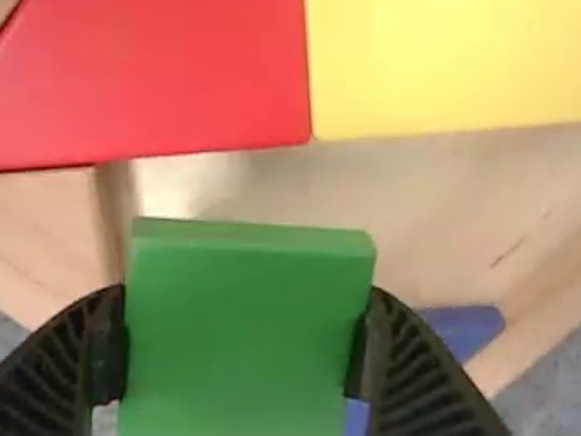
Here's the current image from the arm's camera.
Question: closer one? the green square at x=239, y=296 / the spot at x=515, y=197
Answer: green square at x=239, y=296

